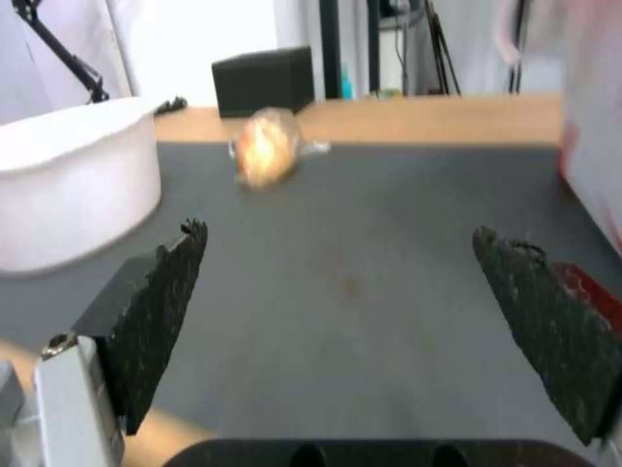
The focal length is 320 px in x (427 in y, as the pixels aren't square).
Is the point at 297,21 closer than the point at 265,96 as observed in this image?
No

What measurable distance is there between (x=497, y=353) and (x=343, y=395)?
0.100m

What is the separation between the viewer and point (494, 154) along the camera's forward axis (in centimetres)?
40.4

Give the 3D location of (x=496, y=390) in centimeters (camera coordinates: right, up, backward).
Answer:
(10.7, -6.8, -18.1)

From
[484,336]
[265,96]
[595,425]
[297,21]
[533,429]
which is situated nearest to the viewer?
[595,425]

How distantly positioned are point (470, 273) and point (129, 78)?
109.5 cm

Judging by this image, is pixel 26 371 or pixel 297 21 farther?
pixel 297 21

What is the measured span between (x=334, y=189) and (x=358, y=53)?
1.013 m

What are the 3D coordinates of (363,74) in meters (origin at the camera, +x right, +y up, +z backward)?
(0.222, 0.509, -1.345)

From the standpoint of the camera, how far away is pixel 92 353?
2.72 inches

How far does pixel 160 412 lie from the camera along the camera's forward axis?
20.6cm

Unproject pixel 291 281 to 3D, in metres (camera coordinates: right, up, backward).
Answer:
(-0.018, -0.031, -0.279)

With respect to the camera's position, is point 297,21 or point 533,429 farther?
point 297,21

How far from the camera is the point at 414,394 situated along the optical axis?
0.188 metres

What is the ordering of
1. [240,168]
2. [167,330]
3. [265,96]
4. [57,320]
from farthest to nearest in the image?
[265,96] → [240,168] → [57,320] → [167,330]

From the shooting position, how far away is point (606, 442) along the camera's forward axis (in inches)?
2.80

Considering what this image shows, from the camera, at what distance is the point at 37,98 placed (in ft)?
3.256

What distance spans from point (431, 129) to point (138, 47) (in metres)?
0.882

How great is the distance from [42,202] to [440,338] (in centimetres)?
35.6

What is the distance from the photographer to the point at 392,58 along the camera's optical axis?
5.583 feet

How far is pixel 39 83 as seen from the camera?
0.993 metres

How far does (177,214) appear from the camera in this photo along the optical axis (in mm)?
401

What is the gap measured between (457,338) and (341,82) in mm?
802
